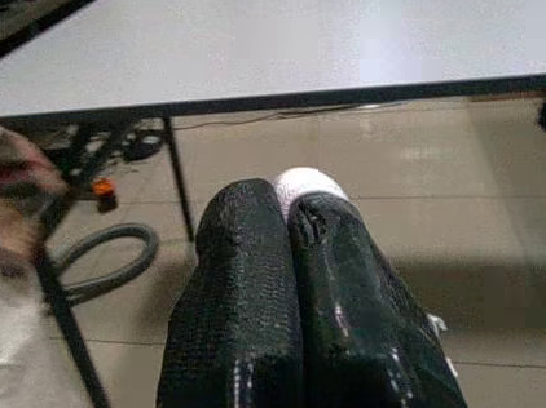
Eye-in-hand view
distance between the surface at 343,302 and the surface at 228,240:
0.02 meters
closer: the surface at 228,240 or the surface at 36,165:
The surface at 228,240
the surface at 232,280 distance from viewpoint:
0.07 meters
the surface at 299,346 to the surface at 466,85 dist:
0.46 meters
